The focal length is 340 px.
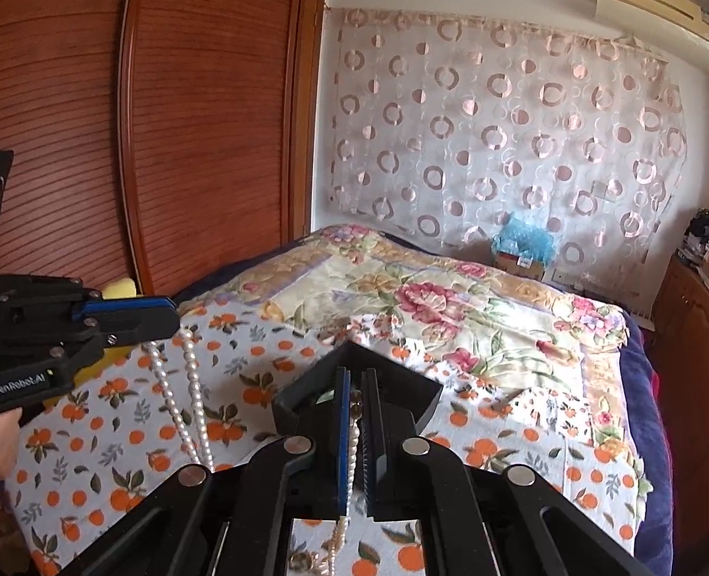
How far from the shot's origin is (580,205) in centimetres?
158.9

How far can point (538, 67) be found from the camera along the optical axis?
137.7 cm

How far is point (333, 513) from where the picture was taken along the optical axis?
6.6cm

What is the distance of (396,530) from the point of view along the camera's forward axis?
0.242 m

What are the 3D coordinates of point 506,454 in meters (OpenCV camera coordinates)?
(0.167, 0.183, 0.312)

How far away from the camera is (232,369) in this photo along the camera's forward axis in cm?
41.2

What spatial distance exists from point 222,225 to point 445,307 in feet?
2.711

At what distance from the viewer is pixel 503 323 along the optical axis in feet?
3.438

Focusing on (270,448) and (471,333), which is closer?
(270,448)

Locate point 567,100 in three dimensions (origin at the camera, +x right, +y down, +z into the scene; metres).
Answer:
(1.176, -1.049, 1.378)

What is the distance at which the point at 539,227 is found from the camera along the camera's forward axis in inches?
70.31

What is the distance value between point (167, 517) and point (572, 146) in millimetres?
2088

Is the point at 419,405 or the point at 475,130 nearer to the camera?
the point at 419,405

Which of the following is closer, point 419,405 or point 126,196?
point 419,405

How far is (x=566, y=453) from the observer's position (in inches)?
11.90

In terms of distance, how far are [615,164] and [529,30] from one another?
89.8 cm

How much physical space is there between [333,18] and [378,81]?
24.18 inches
